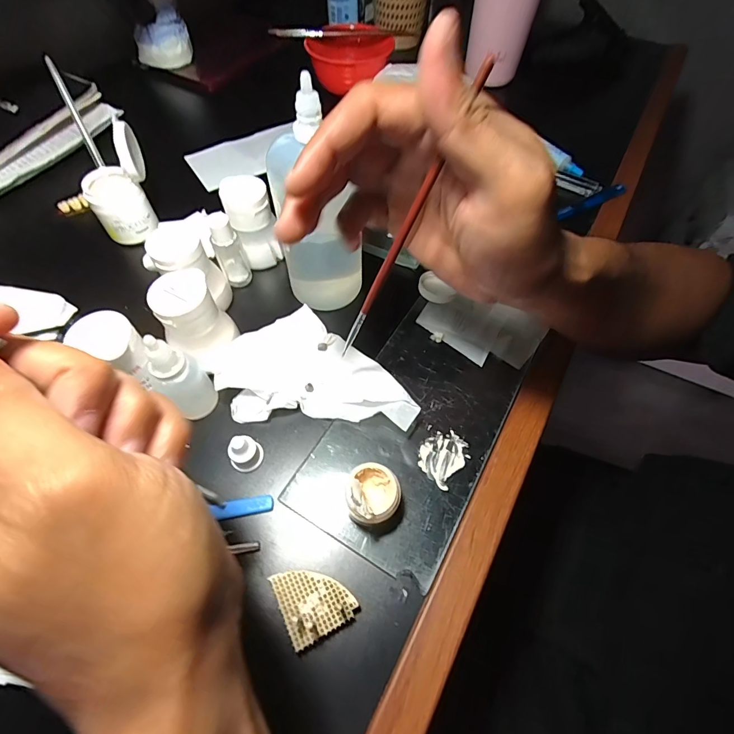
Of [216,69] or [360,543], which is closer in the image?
[360,543]

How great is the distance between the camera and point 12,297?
29.0 cm

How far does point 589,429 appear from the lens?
1.210 metres

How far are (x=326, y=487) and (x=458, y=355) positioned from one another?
138mm

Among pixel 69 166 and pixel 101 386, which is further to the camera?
pixel 69 166

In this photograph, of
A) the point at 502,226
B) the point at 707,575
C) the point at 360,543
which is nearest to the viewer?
the point at 502,226

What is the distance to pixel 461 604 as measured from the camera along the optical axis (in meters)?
0.212

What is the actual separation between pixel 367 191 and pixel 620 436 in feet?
4.158

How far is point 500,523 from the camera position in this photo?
9.24 inches

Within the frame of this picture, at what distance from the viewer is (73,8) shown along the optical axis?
1.570 feet

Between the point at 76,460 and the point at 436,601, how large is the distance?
7.59 inches

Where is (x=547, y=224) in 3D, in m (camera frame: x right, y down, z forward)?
(0.070, -0.055, 0.151)

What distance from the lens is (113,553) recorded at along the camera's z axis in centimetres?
9.0

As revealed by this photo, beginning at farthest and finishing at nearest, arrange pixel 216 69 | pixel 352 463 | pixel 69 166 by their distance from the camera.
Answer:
1. pixel 216 69
2. pixel 69 166
3. pixel 352 463

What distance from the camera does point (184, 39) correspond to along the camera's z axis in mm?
507

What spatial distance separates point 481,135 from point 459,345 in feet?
0.591

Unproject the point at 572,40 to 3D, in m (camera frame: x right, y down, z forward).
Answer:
(0.278, -0.444, 0.529)

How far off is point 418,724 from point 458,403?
17.5cm

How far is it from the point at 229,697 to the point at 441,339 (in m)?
0.244

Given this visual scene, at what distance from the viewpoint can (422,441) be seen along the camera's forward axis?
0.260 metres

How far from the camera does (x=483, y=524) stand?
23.4 cm

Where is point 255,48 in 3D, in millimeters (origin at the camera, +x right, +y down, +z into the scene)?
(-180, -513, 628)

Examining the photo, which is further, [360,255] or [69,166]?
[69,166]
